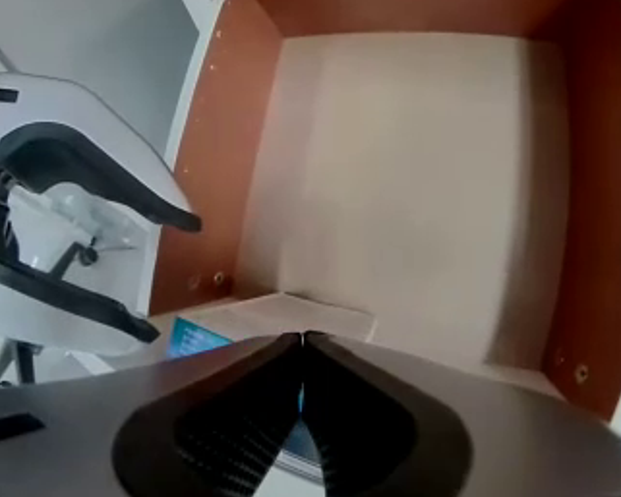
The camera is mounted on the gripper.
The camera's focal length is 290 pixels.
Of the point at (300,144) and the point at (561,321), the one sitting further away is the point at (300,144).
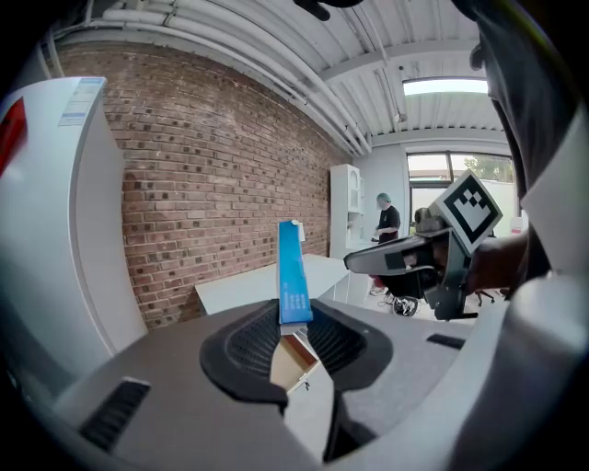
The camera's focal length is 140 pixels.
Of the point at (200,170) and the point at (231,269), the one sitting further away is the point at (231,269).
